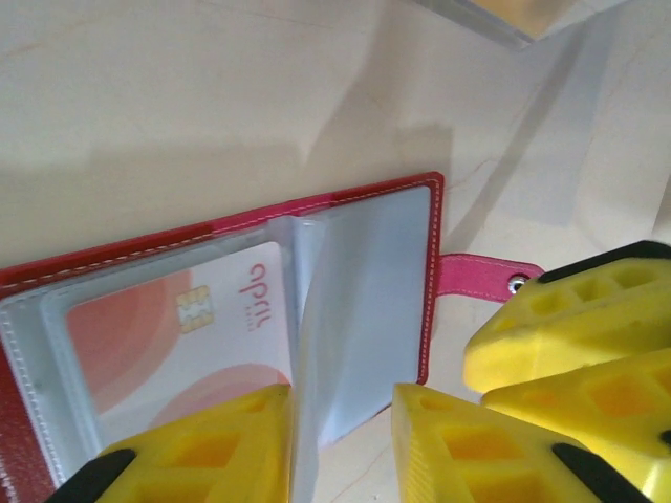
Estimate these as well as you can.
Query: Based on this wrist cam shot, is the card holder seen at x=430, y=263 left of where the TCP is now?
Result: No
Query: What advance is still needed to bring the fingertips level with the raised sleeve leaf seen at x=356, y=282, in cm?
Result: Approximately 5.5cm.
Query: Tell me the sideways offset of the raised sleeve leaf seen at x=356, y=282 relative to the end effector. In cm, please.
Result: 0.5cm right, roughly.
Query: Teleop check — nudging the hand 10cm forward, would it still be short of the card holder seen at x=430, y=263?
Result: No
